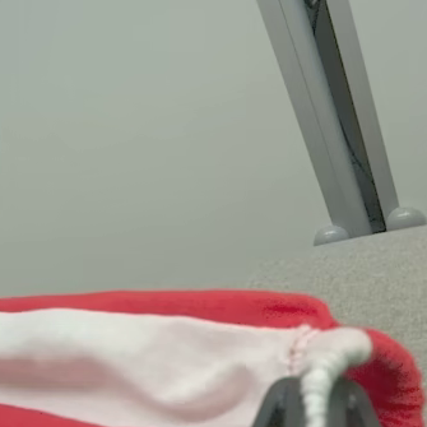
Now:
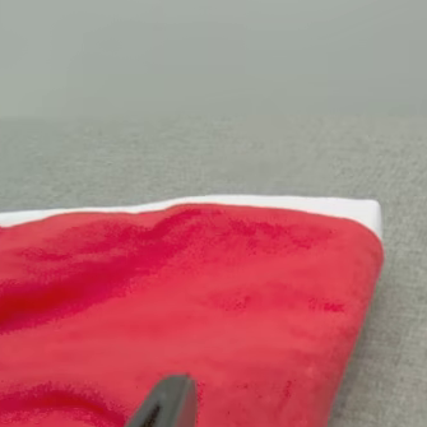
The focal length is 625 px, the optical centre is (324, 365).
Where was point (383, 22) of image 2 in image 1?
[228, 170]
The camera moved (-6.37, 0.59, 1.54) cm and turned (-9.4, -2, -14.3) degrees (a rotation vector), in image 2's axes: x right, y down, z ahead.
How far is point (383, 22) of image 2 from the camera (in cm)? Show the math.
In image 1: (228, 170)
Lens distortion: small
Without the rotation = (228, 170) rotated by (9.4, 2, 14.3) degrees = (312, 36)
Shift in x = 312 - 383 = -71 px
Pixels from centre = 312 - 324 = -12 px
Depth = (focal length * move right - pixels from centre * move ahead) / shift = (625 * (-6.37) - (-12) * 1.54) / (-71) = (-3981.25 - (-18.48)) / (-71) = -3962.77 / (-71) = 55.8 cm
